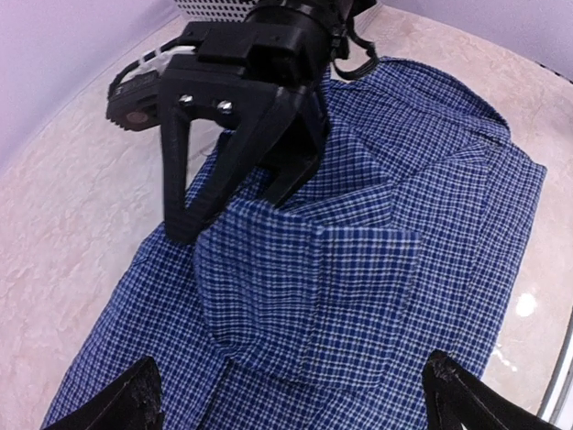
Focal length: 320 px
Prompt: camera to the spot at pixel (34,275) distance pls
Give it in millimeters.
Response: 279

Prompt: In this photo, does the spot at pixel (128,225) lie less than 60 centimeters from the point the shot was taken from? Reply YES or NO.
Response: YES

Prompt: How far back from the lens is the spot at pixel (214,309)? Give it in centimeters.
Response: 20.0

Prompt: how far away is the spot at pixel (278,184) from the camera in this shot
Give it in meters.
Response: 0.193

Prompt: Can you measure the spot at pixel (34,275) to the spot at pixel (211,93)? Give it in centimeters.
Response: 31.1

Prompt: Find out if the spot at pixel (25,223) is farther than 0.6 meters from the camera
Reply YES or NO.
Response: NO

